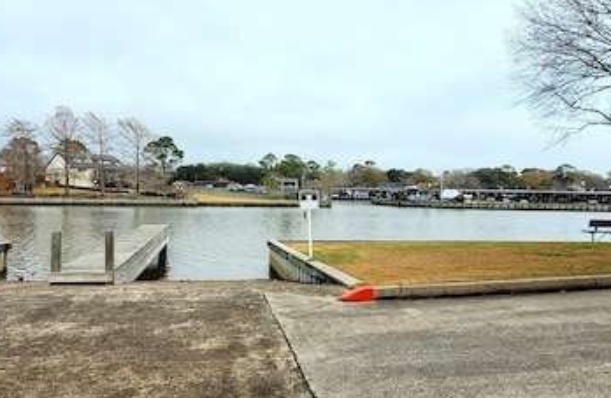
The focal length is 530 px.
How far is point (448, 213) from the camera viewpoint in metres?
68.9

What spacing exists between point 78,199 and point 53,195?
5110 mm

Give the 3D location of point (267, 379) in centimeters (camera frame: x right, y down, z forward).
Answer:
(-28, 134, 383)

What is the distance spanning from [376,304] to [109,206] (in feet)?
206

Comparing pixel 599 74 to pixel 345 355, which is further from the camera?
pixel 599 74

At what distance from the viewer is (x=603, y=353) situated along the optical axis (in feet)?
14.8

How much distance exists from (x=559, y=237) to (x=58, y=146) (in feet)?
211

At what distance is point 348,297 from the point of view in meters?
7.09

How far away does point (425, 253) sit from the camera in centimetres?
1255

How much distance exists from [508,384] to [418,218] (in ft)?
164

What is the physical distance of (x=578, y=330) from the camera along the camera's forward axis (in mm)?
5328

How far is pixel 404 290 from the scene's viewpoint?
7.22 meters

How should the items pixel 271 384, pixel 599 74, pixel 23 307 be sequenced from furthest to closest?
pixel 599 74, pixel 23 307, pixel 271 384

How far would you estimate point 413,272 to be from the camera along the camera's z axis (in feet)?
29.1

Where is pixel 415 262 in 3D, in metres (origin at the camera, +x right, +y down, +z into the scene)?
(2.15, 1.28, 10.54)

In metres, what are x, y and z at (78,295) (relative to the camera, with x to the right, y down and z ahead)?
(-3.21, 1.38, 7.31)

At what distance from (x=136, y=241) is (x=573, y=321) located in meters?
14.0

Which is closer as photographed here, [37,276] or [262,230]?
[37,276]

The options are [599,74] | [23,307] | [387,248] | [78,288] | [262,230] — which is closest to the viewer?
[23,307]

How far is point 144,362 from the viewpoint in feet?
13.8

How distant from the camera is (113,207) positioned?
62.8 m

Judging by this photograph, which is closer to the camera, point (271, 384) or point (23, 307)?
point (271, 384)

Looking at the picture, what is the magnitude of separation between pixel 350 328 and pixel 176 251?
17.8 m
